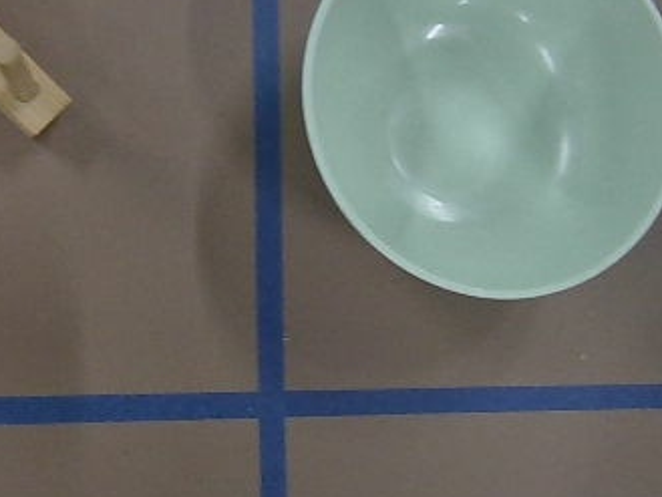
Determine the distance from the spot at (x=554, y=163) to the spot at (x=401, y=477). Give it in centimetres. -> 13.4
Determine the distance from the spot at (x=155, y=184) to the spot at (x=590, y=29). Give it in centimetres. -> 16.8
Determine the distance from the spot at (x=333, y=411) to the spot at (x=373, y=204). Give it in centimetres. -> 8.2
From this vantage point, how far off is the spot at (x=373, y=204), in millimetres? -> 337
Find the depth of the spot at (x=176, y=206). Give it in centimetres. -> 35.3
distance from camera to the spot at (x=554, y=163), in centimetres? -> 35.3
